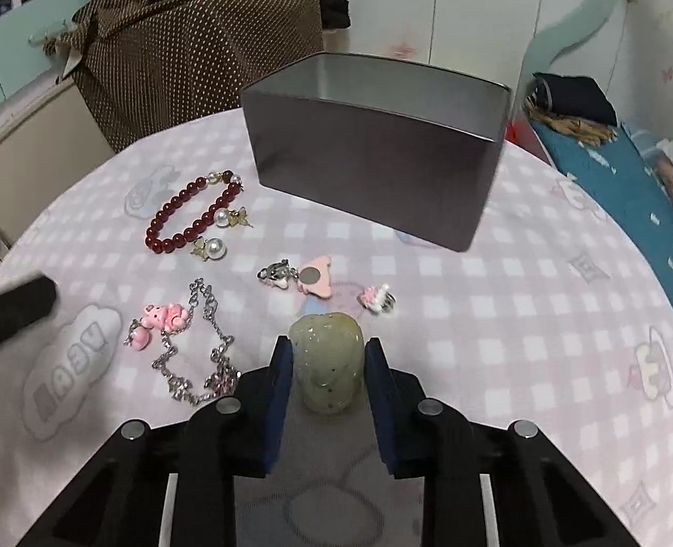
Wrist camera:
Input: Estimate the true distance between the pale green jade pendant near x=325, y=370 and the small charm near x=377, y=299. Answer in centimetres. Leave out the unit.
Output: 4.2
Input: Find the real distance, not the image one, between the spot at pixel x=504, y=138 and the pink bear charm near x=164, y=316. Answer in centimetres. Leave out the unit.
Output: 17.8
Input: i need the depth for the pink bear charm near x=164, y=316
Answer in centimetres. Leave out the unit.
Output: 14.1
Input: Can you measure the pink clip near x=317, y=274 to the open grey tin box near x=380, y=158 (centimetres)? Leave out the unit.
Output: 6.4
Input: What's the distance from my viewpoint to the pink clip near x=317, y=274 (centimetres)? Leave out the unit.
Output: 15.5
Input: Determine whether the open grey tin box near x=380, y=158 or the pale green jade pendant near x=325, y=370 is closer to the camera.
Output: pale green jade pendant
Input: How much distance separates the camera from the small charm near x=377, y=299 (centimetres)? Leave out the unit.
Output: 14.4
